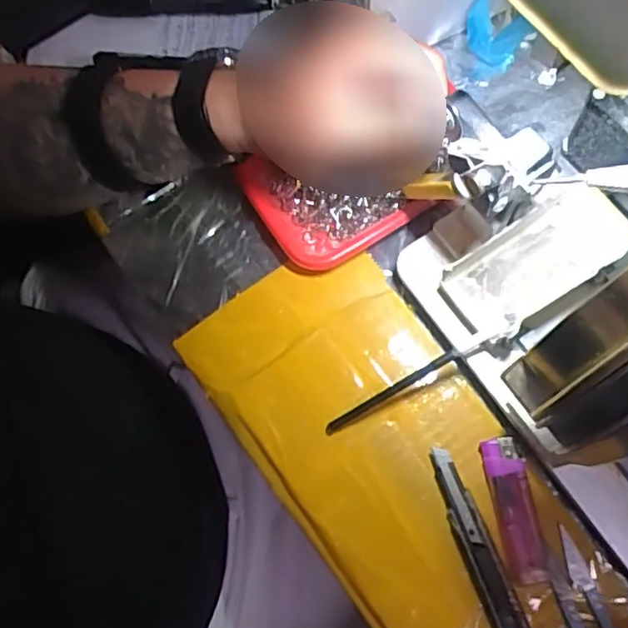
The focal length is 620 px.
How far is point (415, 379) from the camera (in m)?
0.365
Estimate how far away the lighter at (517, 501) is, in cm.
35.3
